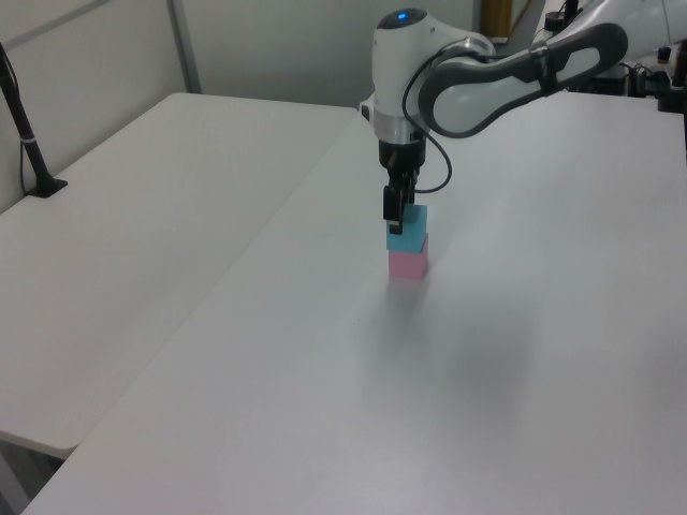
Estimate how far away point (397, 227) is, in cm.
107.3
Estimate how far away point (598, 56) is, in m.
0.795
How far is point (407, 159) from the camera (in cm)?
101.0
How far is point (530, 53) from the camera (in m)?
0.807
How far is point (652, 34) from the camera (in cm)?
80.0
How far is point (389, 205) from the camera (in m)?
1.030
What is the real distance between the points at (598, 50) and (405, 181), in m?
0.354
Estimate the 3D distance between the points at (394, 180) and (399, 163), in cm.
3.4
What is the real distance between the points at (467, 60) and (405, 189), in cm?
26.0
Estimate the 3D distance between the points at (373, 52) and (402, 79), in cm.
5.8
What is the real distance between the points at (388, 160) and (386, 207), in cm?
7.4
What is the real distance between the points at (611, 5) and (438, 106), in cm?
23.4
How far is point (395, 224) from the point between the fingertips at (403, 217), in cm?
6.2
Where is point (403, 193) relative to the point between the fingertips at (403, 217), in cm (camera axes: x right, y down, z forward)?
-0.6, -3.4, -6.5
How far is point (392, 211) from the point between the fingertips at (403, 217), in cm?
7.6
